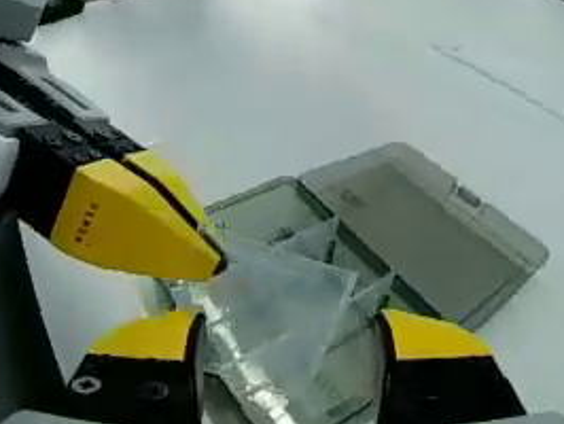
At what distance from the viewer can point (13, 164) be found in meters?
0.107

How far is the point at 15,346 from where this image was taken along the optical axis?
0.251 m

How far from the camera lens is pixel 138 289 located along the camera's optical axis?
296mm

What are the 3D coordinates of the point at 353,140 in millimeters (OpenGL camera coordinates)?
(69, 68, -428)

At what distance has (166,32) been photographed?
0.609 m

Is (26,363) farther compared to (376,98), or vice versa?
(376,98)

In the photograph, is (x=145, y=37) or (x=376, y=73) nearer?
(x=376, y=73)

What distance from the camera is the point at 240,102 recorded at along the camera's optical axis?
474 millimetres

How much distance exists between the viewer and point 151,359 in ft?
0.292

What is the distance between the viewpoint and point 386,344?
9.9 cm

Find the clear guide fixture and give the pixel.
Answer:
[289, 308]

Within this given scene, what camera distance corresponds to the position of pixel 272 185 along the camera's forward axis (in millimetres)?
310

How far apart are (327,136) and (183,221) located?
0.323 m

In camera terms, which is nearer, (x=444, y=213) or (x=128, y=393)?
(x=128, y=393)

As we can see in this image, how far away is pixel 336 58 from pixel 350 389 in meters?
0.437

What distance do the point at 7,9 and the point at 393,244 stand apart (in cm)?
27.5

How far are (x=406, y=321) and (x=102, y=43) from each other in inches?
24.11

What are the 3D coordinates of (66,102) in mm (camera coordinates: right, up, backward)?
(-80, 38, -149)
